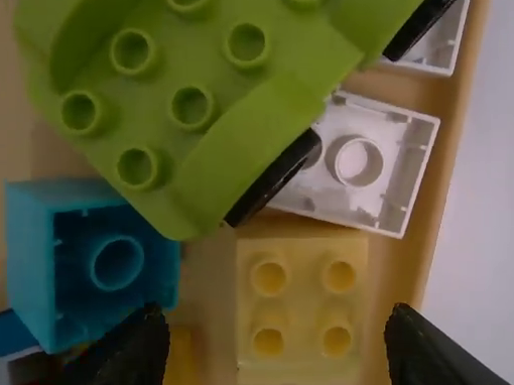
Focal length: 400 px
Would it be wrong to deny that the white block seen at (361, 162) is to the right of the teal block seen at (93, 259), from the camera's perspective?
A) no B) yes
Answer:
B
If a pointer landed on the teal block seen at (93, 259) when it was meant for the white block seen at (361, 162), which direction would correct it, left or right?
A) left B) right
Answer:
B
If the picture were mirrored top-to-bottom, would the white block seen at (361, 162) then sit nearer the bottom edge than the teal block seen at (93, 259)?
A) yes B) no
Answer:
A
